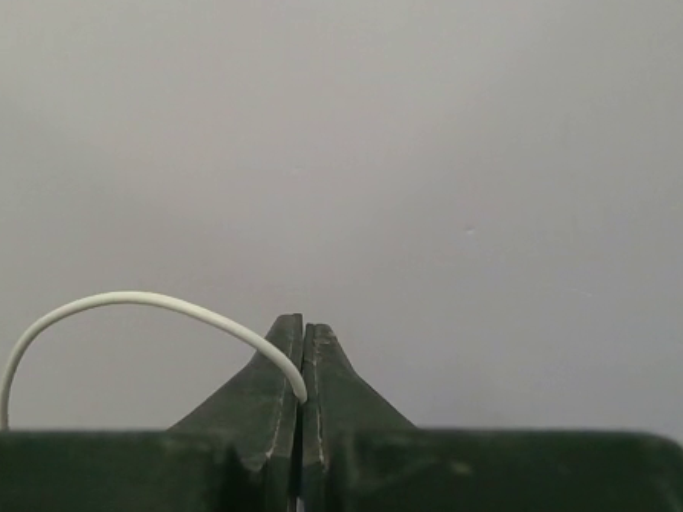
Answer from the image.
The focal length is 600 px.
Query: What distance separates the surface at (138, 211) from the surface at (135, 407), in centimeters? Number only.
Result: 10.1
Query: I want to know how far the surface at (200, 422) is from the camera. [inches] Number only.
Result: 3.3
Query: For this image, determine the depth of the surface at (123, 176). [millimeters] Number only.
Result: 270
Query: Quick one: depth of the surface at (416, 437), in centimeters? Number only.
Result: 3.5
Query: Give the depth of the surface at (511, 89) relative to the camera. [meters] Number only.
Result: 0.254
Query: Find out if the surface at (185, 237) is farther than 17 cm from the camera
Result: yes
